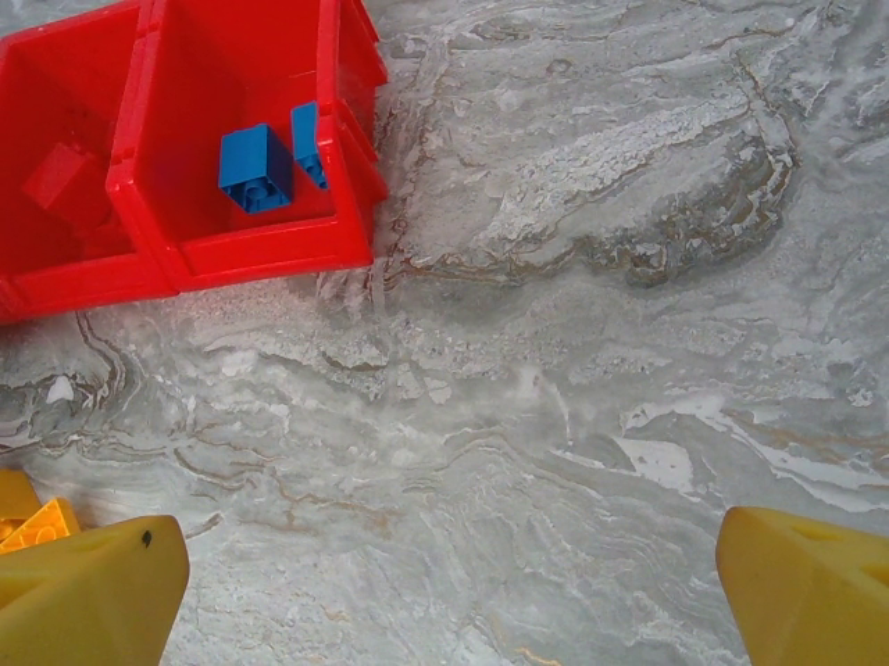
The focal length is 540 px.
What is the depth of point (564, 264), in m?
0.284
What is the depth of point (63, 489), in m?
0.325
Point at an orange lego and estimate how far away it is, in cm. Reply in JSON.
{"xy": [53, 523], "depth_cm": 29.3}
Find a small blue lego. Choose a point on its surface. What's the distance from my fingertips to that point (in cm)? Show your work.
Where the fingertips would meet: pixel (452, 538), depth: about 9.3 cm
Small blue lego: pixel (254, 158), depth: about 31.8 cm
Forward = object depth - fingertip depth = 31.8 - 9.3 = 22.5 cm
Right of the fingertips: about -11.4 cm
Down from the fingertips: about -13.9 cm
Straight-line distance = sqrt(forward^2 + right^2 + down^2) = sqrt(22.5^2 + (-11.4)^2 + (-13.9)^2) = 28.8 cm
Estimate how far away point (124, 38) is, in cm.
34.1
